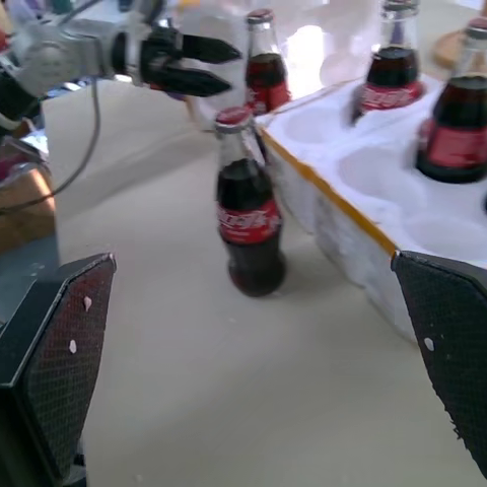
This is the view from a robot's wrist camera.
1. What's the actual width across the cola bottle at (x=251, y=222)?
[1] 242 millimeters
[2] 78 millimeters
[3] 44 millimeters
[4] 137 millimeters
3
